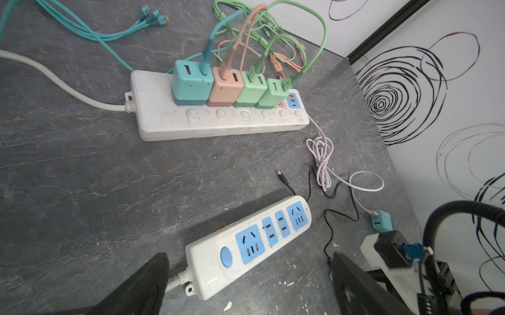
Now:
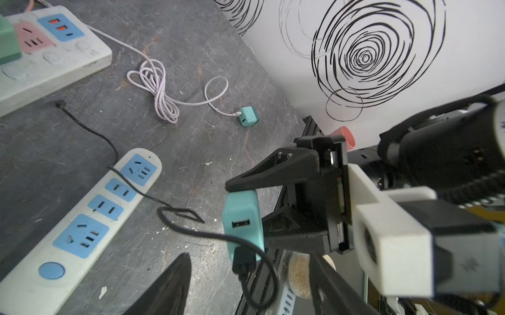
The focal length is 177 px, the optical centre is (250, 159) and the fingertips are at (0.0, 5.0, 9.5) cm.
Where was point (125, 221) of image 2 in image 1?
[274, 252]
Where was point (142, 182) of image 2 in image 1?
[296, 227]
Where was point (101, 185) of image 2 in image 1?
[274, 211]
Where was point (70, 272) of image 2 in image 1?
[233, 268]
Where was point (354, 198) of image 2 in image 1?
out of view
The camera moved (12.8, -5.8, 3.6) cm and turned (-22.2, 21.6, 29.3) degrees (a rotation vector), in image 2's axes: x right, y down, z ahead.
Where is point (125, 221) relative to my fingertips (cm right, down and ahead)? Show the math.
Match in image 1: (274, 252)
Lens distortion: small
With the camera's turn undone = (274, 252) rotated by (22.2, -21.6, -29.3) degrees = (231, 173)
Parallax in x = 231 - 125 = 106 px
Pixels from centre = 231 - 250 = -19 px
Depth = (focal length × move right - pixels from centre × move ahead) / parallax = (177 × 12.8 - (-19) × 3.6) / 106 = (2265.6 - (-68.4)) / 106 = 2334 / 106 = 22.0 cm
Right of the camera ≈ -15.7 cm
Down from the camera ≈ 7.3 cm
Offset = (right, down, depth) - fingertips = (-15.7, 7.3, 22.0) - (0.0, 5.0, 9.5) = (-15.7, 2.3, 12.5) cm
Between the fingers? no
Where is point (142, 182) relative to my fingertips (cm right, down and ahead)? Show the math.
Match in image 1: (296, 227)
Lens distortion: small
With the camera's turn undone = (296, 227) rotated by (22.2, -21.6, -29.3) degrees = (238, 144)
Parallax in x = 238 - 142 = 96 px
Pixels from centre = 238 - 250 = -12 px
Depth = (focal length × move right - pixels from centre × move ahead) / parallax = (177 × 12.8 - (-12) × 3.6) / 96 = (2265.6 - (-43.2)) / 96 = 2308.8 / 96 = 24.1 cm
Right of the camera ≈ -14.8 cm
Down from the camera ≈ 3.0 cm
Offset = (right, down, depth) - fingertips = (-14.8, 3.0, 24.1) - (0.0, 5.0, 9.5) = (-14.8, -2.0, 14.6) cm
Between the fingers? no
